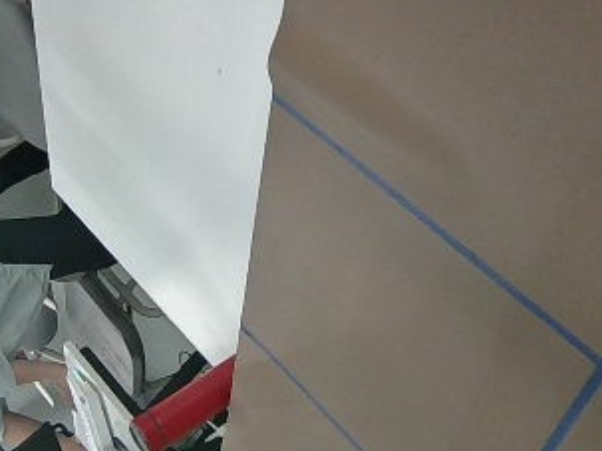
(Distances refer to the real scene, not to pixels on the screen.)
Q: Based on this photo, what's the distance between pixel x=191, y=398 and pixel x=199, y=144?
A: 1.3 ft
Q: Next, the distance between pixel x=221, y=255 and pixel x=511, y=382.
A: 2.1 ft
Q: Quick one: depth of pixel x=199, y=144?
A: 4.3 ft
Q: Assess if pixel x=191, y=398 is at a larger distance from the camera than pixel x=511, y=382. Write 1 for yes and 0 for no.
A: 1
Q: Determine the distance from pixel x=322, y=404 to pixel x=451, y=223.
A: 1.4 ft
Q: In this picture, how far from the camera is pixel x=451, y=223?
A: 2.7 ft
